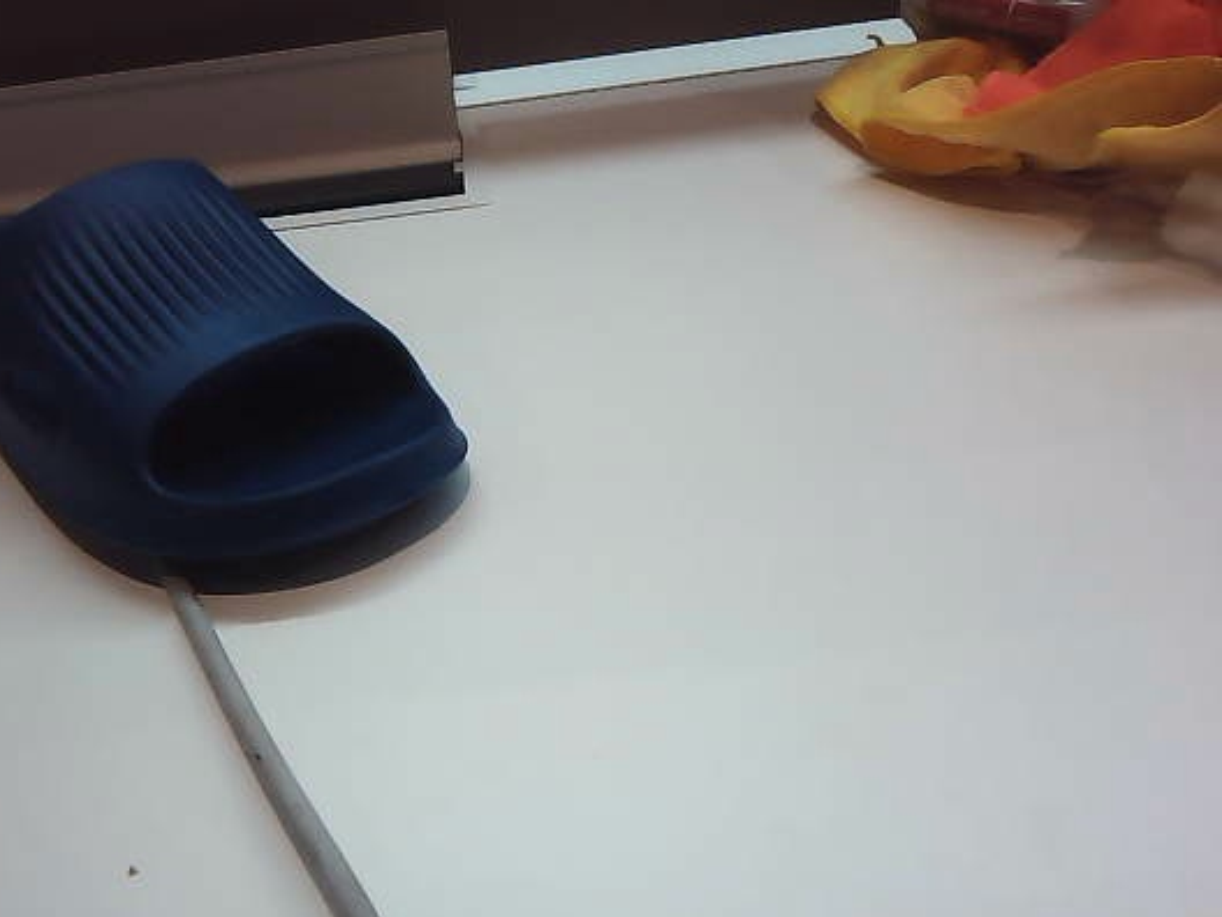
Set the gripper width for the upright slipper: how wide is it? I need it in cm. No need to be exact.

Maybe 15 cm.

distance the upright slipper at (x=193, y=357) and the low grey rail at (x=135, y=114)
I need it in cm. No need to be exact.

Somewhere around 35 cm.

